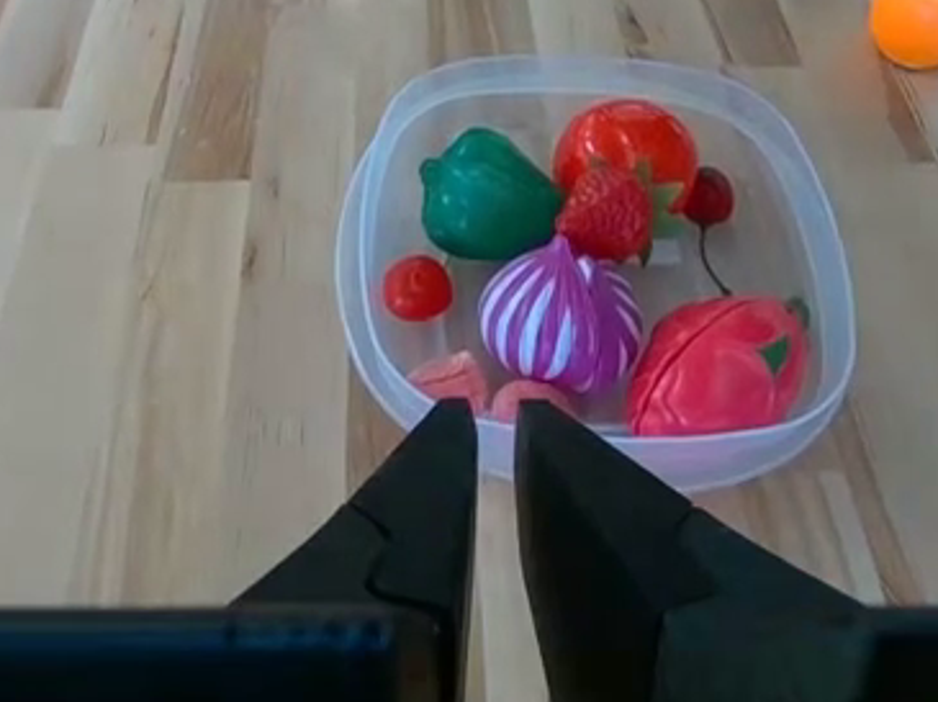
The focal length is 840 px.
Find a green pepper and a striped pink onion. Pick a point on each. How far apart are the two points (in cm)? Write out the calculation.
Green pepper: at (492, 201), depth ≈ 30.7 cm
Striped pink onion: at (561, 325), depth ≈ 28.0 cm
Gap in the image plane ≈ 4.9 cm
Depth gap = 30.7 - 28.0 = 2.7 cm
Total distance = sqrt(gap in the image plane^2 + depth gap^2) = sqrt(4.9^2 + 2.7^2) = 5.6 cm
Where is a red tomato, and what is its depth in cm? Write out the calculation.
Pixel: (417, 291)
Opposite edges: (384, 288), (451, 288)
Size in pixels = 451 - 384 = 67 px
Actual size ≈ 2.6 cm
Distance from the camera = focal length * actual size / size in pixels = 840 * 2.6 / 67 = 32.6 cm
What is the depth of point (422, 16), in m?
0.425
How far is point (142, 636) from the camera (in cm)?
3.5
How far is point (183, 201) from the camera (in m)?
0.357
